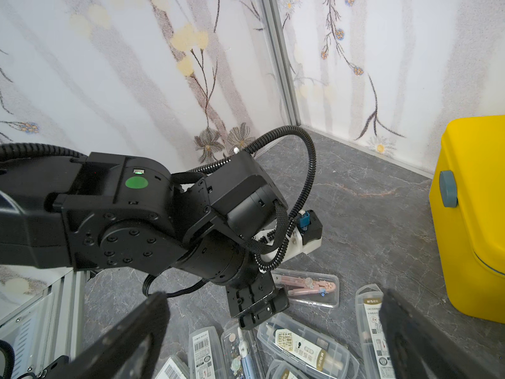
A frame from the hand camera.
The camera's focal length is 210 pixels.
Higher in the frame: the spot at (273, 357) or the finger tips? the finger tips
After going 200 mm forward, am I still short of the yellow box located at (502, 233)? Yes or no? no
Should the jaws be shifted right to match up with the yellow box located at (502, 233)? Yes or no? yes
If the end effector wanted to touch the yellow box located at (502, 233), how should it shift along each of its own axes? 220 mm to the right, 42 mm down and 100 mm forward
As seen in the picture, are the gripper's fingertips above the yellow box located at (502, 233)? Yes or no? no
